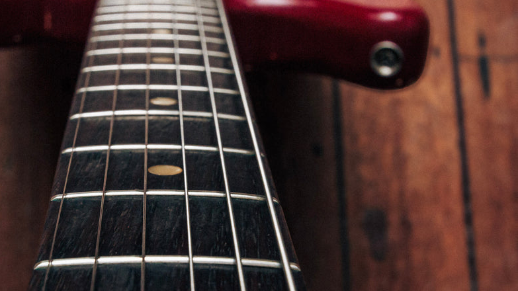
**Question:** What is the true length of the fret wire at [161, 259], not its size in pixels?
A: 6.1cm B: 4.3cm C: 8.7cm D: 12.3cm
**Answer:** B: 4.3cm

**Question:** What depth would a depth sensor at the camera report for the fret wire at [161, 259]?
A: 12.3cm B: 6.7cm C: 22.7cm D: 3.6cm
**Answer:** A: 12.3cm

